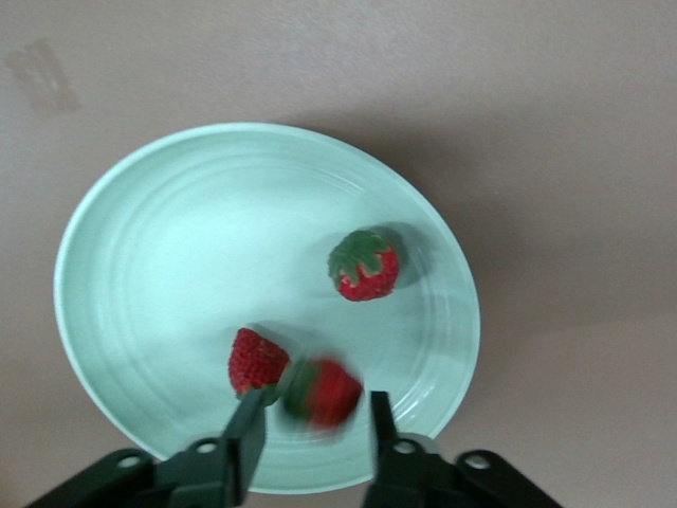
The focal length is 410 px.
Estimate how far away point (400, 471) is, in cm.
10.3
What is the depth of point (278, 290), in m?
0.206
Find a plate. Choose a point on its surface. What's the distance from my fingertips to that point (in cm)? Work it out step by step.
Where the fingertips would meet: at (316, 413), depth ≈ 16.4 cm
Plate: at (180, 242), depth ≈ 19.8 cm
Ahead = object depth − fingertip depth = 19.8 − 16.4 = 3.4 cm
Right of the fingertips ≈ -6.8 cm
Down from the fingertips ≈ -7.0 cm
Distance = √(ahead² + right² + down²) = √(3.4² + (-6.8)² + (-7.0)²) = 10.3 cm
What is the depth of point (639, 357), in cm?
21.6
